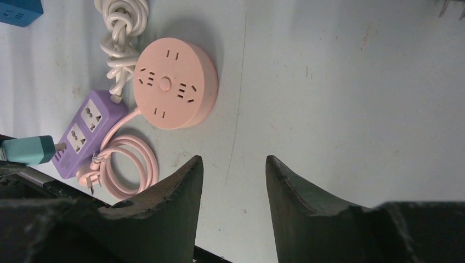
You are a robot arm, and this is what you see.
- I want to know how far the metal prong at x=441, y=15 is from the camera. Answer in m.
- The depth is 0.179 meters.
- For alignment with the metal prong at x=441, y=15, would you move the gripper left or right?
- Right, judging by the image.
